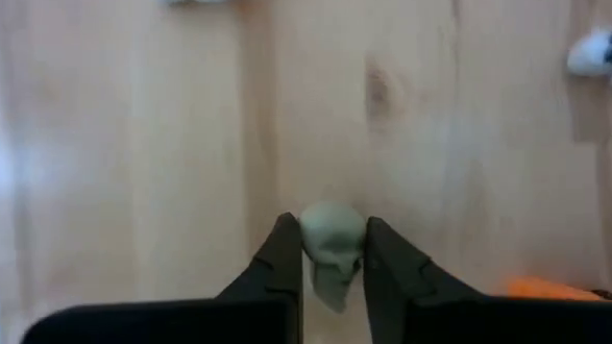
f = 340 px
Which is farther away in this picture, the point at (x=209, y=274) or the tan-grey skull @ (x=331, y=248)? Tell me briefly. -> The point at (x=209, y=274), I'd say.
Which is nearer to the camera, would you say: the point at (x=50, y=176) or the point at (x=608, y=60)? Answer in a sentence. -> The nearer one is the point at (x=608, y=60).
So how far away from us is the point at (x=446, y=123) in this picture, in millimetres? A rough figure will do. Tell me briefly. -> Roughly 114 mm from the viewpoint.
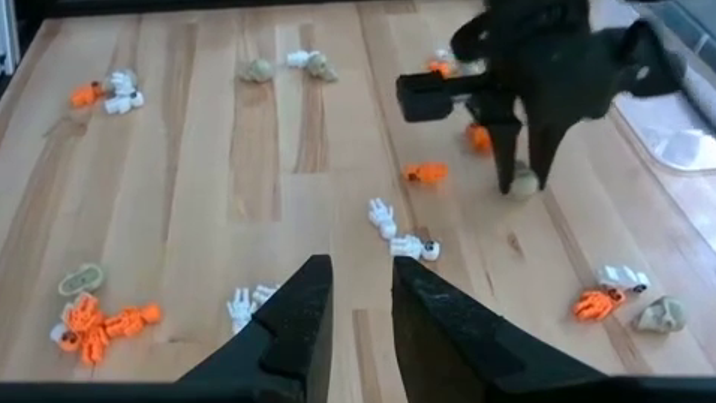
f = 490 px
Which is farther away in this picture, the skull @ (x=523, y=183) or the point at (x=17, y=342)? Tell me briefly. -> The skull @ (x=523, y=183), I'd say.
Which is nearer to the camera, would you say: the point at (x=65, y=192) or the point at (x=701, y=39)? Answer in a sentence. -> The nearer one is the point at (x=65, y=192).
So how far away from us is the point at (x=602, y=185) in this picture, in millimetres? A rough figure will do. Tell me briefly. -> Roughly 412 mm from the viewpoint.
